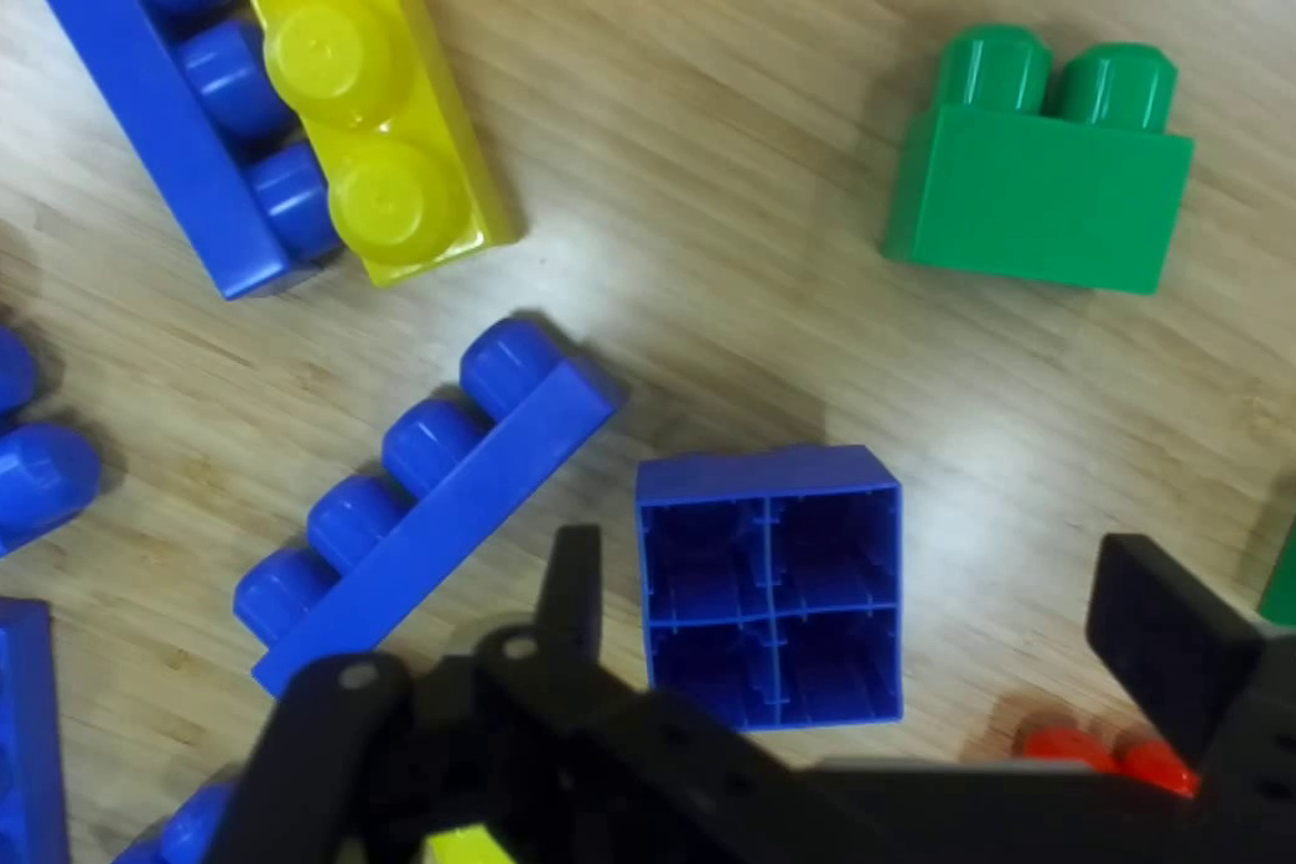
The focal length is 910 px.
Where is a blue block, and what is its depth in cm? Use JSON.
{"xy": [766, 528], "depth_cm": 22.2}
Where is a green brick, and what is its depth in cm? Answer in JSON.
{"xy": [1036, 187], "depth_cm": 22.2}
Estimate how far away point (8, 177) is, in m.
0.251
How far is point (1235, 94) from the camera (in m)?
0.247
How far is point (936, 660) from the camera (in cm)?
29.2
